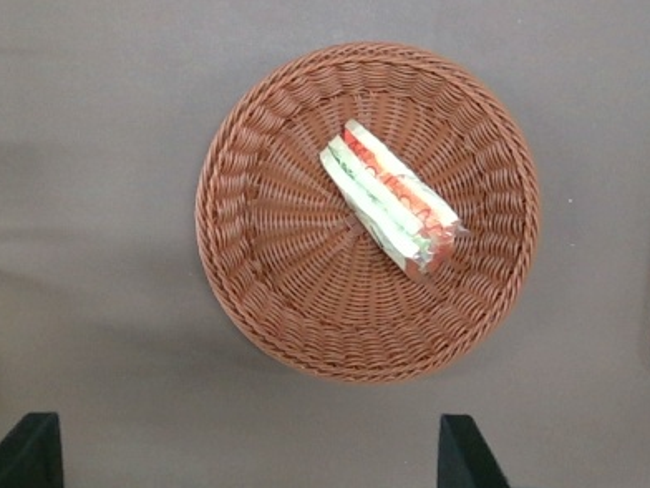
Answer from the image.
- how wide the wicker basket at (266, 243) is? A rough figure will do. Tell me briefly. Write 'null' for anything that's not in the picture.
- The wicker basket at (266, 243) has a width of 293 mm.
